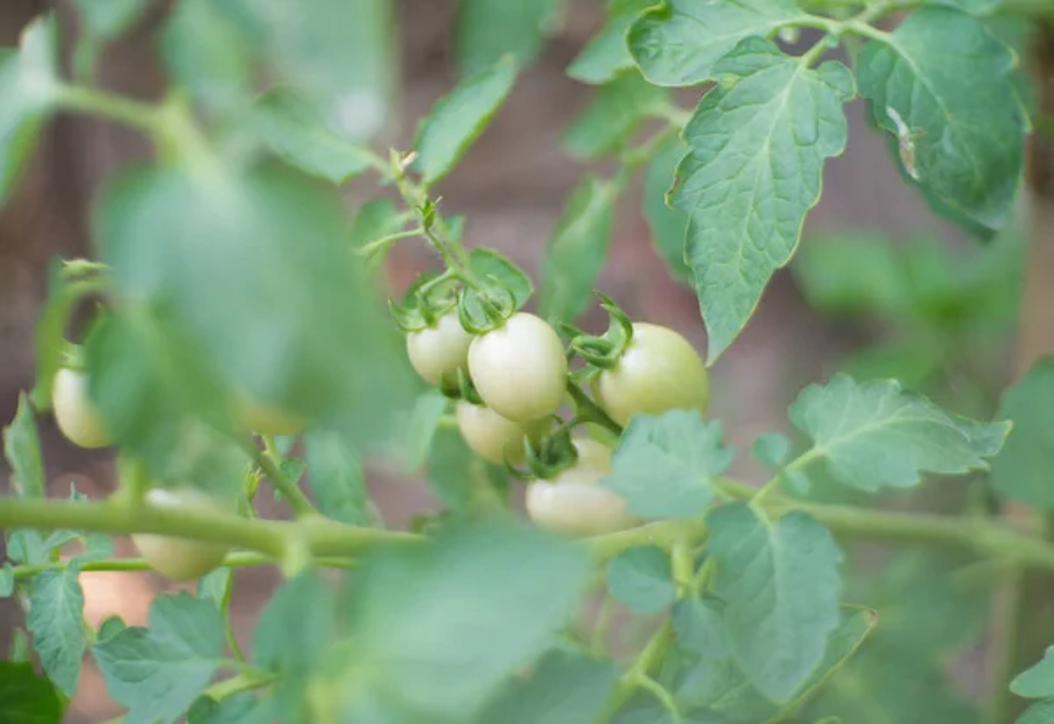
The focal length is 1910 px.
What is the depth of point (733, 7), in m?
0.431
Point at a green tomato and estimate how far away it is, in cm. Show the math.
Position in the image: (652, 376)
Endpoints: (594, 394), (701, 361)
Apparent size = √((701 − 594)² + (394 − 361)²) = 112 px
True size ≈ 2.5 cm
Distance = focal length × true size / apparent size = 1910 × 2.5 / 112 = 42.6 cm
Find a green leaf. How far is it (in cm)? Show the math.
Position in the image: (754, 176)
Endpoints: (708, 359), (786, 57)
Apparent size = √((786 − 708)² + (359 − 57)²) = 312 px
True size ≈ 6.7 cm
Distance = focal length × true size / apparent size = 1910 × 6.7 / 312 = 41.0 cm
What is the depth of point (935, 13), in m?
0.413
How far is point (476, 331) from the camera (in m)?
0.412
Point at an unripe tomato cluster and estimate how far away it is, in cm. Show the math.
Position in the image: (540, 392)
Endpoints: (410, 361), (701, 410)
Apparent size = √((701 − 410)² + (410 − 361)²) = 295 px
True size ≈ 6.5 cm
Distance = focal length × true size / apparent size = 1910 × 6.5 / 295 = 42.1 cm
